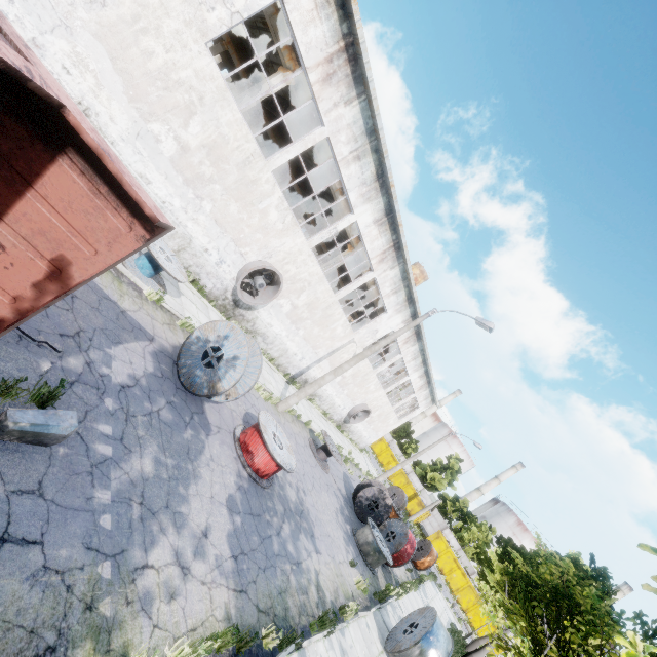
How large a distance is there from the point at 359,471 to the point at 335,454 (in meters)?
11.9

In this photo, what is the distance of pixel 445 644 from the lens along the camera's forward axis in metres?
10.3

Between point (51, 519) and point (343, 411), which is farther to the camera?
point (343, 411)

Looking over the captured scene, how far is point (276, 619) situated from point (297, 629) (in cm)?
83

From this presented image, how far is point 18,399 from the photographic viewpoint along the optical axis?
4289 mm

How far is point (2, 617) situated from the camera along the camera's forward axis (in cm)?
306

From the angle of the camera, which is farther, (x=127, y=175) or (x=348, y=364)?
(x=348, y=364)

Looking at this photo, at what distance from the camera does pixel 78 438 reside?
16.0 ft

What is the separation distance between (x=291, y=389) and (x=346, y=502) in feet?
23.9

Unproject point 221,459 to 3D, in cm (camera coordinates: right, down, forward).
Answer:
(-270, 329, 827)

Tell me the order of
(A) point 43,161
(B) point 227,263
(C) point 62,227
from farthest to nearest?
1. (B) point 227,263
2. (C) point 62,227
3. (A) point 43,161

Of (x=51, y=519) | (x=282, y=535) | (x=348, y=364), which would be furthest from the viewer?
(x=348, y=364)

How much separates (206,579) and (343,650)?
17.8ft

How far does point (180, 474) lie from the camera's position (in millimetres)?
6496

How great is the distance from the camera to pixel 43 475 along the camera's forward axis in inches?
162

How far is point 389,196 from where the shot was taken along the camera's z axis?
51.5 feet

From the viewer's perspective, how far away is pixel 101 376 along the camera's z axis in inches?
238

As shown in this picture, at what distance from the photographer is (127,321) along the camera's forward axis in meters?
7.95

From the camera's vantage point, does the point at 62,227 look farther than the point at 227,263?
No

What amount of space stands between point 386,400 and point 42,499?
94.1 ft

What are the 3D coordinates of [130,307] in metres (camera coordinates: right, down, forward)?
(-5.10, -0.54, 8.48)

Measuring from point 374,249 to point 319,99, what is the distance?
762cm

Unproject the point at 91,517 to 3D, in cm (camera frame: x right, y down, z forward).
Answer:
(-315, 252, 437)
